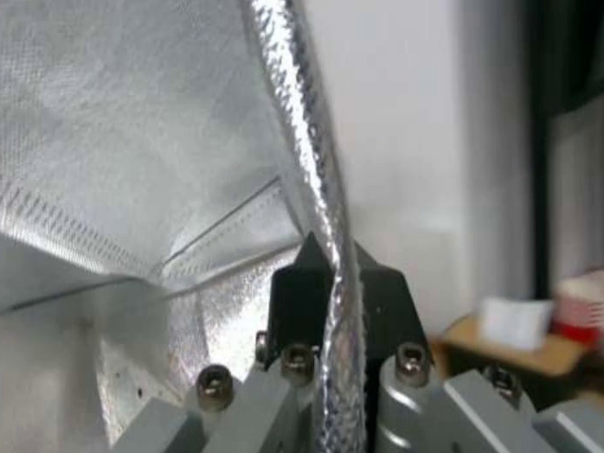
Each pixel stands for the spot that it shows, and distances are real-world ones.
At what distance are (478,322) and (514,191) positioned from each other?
0.751 feet

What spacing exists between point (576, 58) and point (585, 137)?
267 mm

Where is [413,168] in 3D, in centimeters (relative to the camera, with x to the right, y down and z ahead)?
(24.1, -9.5, 92.3)

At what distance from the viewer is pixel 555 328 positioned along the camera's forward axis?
2.795 feet

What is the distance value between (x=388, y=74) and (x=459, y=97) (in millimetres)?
174

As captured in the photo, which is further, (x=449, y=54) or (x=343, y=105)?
(x=343, y=105)

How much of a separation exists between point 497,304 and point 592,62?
1.301ft

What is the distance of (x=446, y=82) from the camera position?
817 millimetres

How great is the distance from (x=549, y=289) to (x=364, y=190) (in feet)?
1.474

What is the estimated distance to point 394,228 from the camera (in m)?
1.007

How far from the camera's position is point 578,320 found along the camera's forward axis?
89.1 cm

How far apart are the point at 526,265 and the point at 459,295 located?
0.682 ft

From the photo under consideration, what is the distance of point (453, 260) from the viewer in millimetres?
869

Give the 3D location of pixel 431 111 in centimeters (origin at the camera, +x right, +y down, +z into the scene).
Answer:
(26.1, -17.4, 85.8)

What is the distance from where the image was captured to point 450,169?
85.1 centimetres

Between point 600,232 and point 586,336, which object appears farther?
point 600,232

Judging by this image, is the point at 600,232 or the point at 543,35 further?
the point at 600,232

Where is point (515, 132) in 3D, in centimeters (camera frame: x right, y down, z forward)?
(44.8, -14.8, 89.0)

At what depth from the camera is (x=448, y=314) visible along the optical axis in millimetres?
914

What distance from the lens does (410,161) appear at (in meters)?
0.925

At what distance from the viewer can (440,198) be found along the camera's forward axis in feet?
2.907
